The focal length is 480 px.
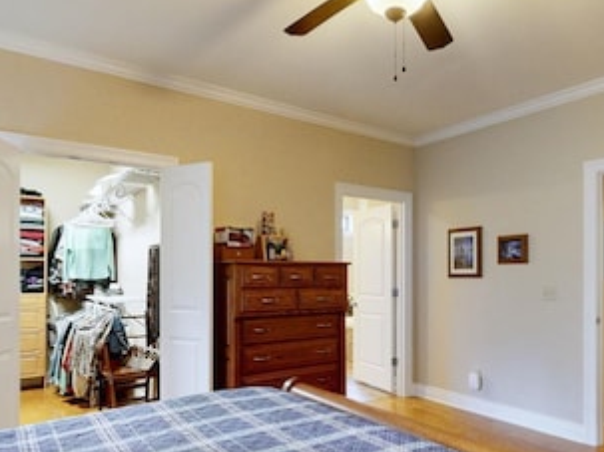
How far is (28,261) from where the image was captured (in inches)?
229

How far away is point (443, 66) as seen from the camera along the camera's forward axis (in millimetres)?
3268

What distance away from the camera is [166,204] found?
3.62 metres

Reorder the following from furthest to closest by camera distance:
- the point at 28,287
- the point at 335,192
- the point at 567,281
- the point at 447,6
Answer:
the point at 28,287 → the point at 335,192 → the point at 567,281 → the point at 447,6

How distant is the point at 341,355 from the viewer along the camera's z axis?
367 cm

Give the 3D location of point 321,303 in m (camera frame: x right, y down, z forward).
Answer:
(0.17, 0.60, 3.64)

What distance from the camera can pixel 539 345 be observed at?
3640mm

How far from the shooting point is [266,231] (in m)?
3.99

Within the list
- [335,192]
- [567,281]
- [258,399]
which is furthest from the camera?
[335,192]

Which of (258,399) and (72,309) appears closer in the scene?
(258,399)

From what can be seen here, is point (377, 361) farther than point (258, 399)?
Yes

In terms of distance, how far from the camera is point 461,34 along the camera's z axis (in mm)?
2844

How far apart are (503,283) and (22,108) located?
3681mm

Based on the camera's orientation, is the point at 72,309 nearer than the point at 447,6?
No

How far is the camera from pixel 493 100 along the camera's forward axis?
12.6 feet

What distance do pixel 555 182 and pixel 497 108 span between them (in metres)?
0.80

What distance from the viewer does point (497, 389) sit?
3.92m

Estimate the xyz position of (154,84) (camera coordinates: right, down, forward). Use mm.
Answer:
(-1005, -967, 3643)

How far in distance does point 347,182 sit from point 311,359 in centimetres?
174

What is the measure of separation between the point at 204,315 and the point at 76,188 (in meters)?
3.92

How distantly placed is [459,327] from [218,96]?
287 cm

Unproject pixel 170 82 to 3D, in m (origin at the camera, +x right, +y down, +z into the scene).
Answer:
(-0.90, -0.99, 3.67)

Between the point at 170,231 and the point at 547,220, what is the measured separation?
113 inches
